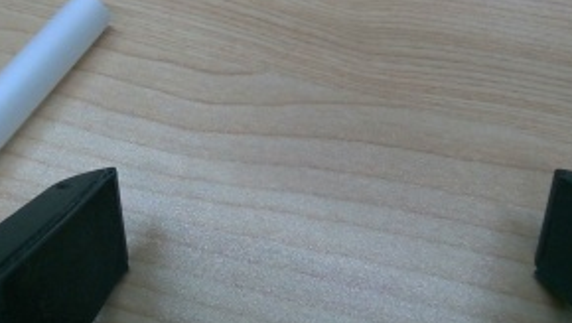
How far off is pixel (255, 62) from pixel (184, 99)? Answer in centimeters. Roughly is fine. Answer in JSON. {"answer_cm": 2}
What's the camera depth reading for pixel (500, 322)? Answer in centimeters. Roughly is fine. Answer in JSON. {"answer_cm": 9}
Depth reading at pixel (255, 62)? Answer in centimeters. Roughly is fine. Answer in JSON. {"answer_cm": 12}
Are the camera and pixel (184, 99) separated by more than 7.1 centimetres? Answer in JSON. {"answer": true}
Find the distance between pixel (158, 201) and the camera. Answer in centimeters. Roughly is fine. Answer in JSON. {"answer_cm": 11}
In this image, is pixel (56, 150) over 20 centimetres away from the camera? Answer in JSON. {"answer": false}
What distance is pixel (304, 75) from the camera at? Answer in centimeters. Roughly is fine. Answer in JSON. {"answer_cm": 12}
